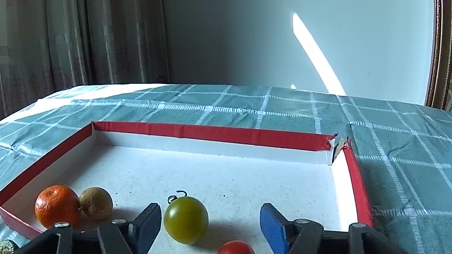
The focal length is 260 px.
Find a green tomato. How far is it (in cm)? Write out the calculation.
Location: (186, 220)
Opposite edges: (180, 243), (191, 196)
Span in pixels = sqrt((191 - 180)^2 + (243 - 196)^2) = 48 px
Actual span: about 3.4 cm
Depth = focal length * actual span / span in pixels = 260 * 3.4 / 48 = 18.4 cm
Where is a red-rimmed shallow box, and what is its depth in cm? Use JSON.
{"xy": [221, 133], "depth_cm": 29.5}
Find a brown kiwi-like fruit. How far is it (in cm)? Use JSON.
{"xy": [95, 203], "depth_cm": 20.2}
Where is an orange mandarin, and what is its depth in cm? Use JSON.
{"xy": [57, 206], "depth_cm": 18.6}
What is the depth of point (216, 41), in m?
1.14
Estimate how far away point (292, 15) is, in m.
0.91
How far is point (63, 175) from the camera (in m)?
0.28
